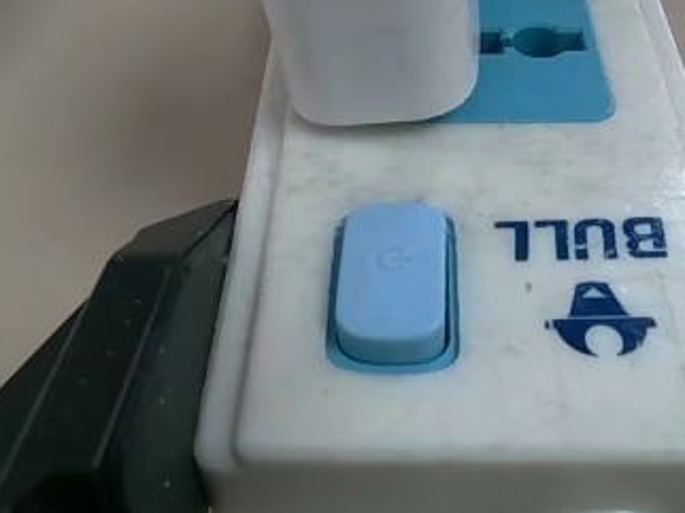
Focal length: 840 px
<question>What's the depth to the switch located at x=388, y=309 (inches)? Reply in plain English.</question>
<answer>The switch located at x=388, y=309 sits 3.2in from the camera.</answer>
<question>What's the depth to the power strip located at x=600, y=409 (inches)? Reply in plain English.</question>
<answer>The power strip located at x=600, y=409 sits 3.0in from the camera.</answer>
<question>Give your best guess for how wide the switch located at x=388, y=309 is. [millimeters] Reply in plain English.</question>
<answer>The switch located at x=388, y=309 measures 11mm across.</answer>
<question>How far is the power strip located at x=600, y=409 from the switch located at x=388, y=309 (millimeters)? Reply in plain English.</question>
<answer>Taking depth into account, the power strip located at x=600, y=409 and the switch located at x=388, y=309 are 22mm apart.</answer>
